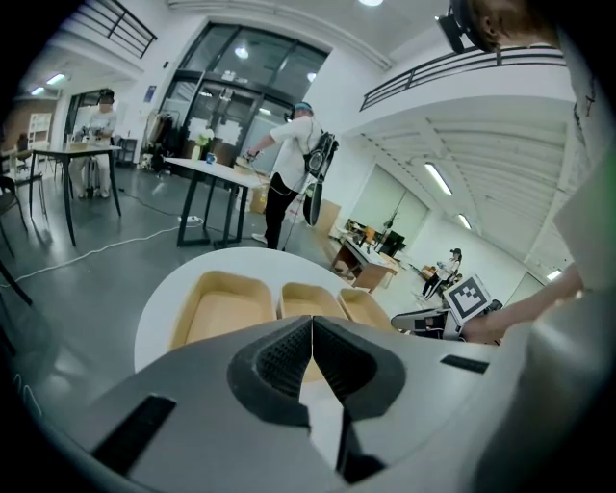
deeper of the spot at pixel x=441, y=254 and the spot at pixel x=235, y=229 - the spot at pixel x=441, y=254
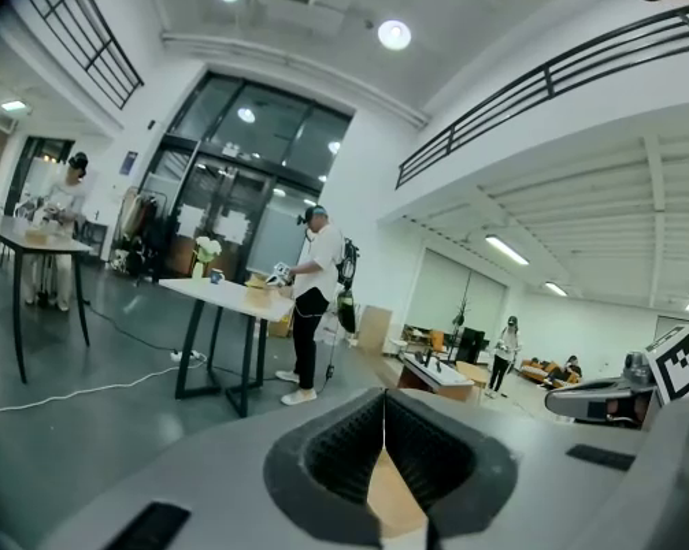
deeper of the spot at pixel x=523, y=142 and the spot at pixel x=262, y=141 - the spot at pixel x=262, y=141
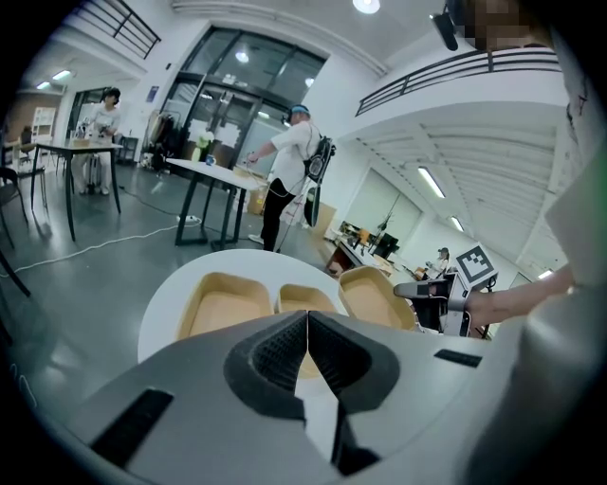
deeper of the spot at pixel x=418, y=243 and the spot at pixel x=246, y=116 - the spot at pixel x=418, y=243
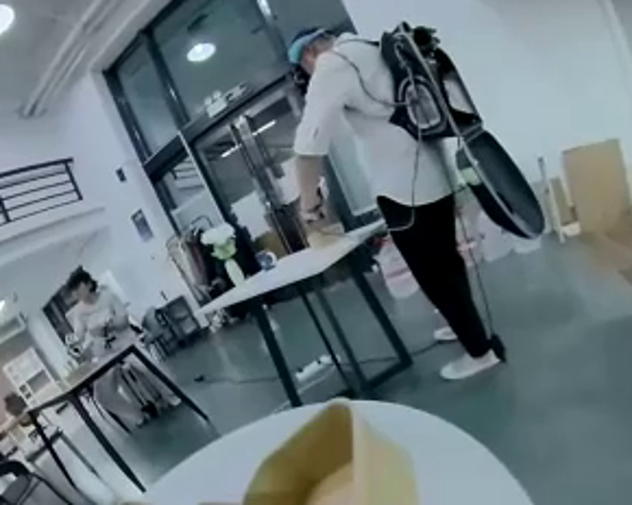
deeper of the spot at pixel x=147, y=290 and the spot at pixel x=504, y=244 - the spot at pixel x=147, y=290
